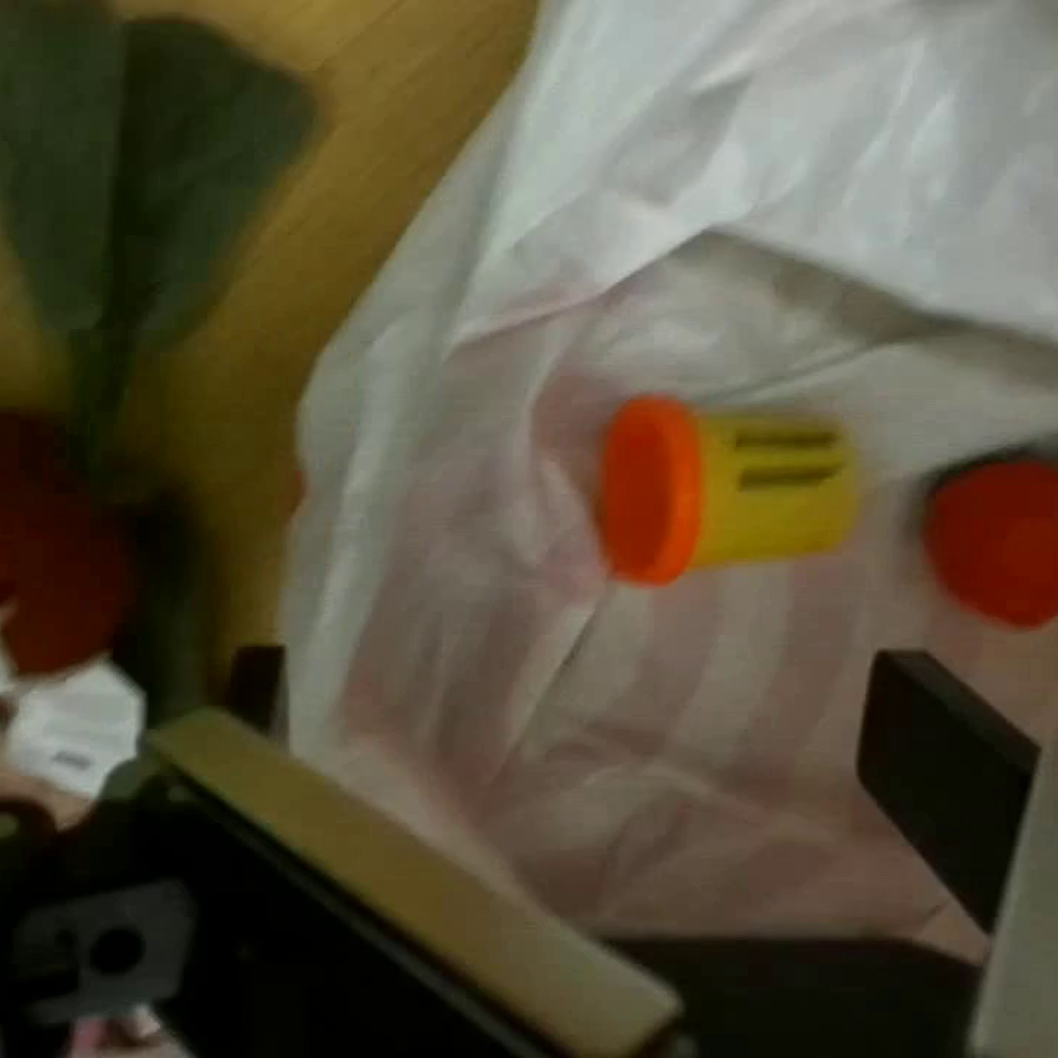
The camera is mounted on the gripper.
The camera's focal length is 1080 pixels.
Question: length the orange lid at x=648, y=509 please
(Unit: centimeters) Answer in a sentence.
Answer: Taking its longest dimension, the orange lid at x=648, y=509 measures about 5.0 centimeters.

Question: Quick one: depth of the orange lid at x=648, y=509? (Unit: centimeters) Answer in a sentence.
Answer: From the viewpoint of this photo, the orange lid at x=648, y=509 is 29.1 centimeters away.

